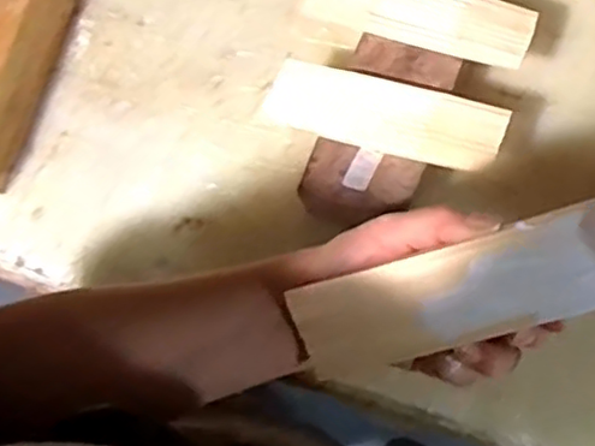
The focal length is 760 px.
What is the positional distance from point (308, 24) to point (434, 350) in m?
0.353

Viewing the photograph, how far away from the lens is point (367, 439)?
1.359 meters

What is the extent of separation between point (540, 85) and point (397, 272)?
311 millimetres

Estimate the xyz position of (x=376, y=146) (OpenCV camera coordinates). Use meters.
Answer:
(0.059, -0.057, 0.555)

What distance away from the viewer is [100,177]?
0.655m

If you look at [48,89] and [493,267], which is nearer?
[493,267]

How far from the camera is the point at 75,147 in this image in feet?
2.193

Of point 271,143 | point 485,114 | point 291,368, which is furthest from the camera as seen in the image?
point 271,143

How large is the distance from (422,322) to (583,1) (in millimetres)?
389

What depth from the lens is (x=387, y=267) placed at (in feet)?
1.259

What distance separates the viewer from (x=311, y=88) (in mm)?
577

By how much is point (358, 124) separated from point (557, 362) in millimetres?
226

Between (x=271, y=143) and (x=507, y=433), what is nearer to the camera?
(x=507, y=433)

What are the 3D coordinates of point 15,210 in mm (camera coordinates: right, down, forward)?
(-226, -12, 664)

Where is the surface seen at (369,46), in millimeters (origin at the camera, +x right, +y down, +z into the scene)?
(56, -137, 582)

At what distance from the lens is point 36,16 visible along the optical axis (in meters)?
0.654

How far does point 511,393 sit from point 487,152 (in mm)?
176

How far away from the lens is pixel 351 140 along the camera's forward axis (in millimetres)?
560

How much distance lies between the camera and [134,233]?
0.641 meters

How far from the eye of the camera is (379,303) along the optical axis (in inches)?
15.22

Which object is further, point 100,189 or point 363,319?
point 100,189

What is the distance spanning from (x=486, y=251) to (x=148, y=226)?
342 millimetres

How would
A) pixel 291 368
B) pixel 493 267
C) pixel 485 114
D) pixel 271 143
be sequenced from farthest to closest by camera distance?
pixel 271 143 → pixel 485 114 → pixel 291 368 → pixel 493 267
